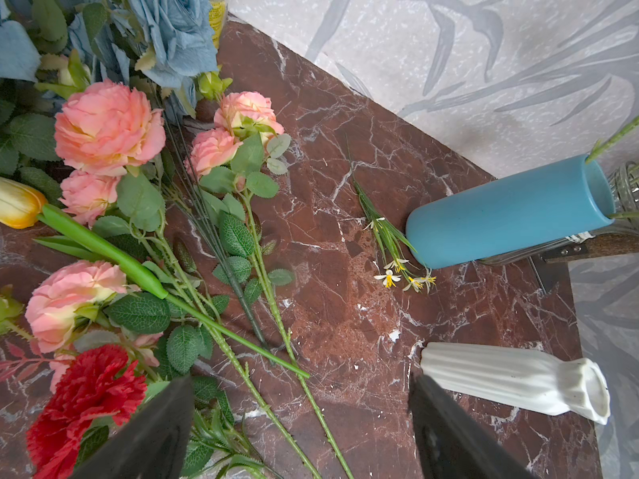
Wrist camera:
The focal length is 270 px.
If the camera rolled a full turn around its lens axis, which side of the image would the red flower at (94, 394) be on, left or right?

left

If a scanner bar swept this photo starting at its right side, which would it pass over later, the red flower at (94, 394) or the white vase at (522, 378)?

the red flower

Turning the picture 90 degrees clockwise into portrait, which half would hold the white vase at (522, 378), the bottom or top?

bottom

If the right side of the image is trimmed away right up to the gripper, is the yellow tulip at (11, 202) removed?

no

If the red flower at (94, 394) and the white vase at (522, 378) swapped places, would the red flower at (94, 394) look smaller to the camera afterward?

yes

